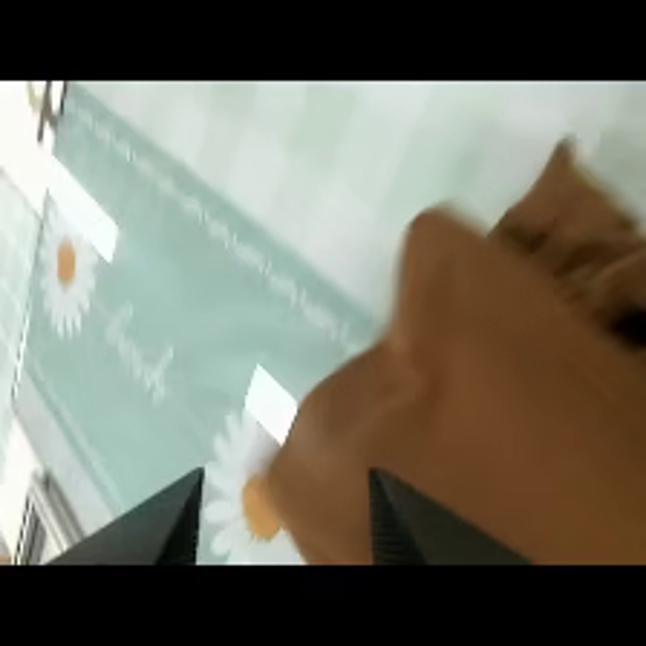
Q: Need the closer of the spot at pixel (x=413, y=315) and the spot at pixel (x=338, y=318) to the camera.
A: spot at pixel (x=413, y=315)
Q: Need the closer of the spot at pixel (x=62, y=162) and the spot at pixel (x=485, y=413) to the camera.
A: spot at pixel (x=485, y=413)
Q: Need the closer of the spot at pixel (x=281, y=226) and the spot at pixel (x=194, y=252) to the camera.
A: spot at pixel (x=281, y=226)
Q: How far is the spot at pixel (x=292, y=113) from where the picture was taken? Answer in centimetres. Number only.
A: 34.6
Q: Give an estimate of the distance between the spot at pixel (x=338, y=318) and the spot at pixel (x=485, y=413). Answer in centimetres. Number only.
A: 10.7
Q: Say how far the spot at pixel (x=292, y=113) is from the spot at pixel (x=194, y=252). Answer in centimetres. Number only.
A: 12.0
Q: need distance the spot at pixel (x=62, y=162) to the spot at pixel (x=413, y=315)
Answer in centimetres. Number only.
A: 43.6
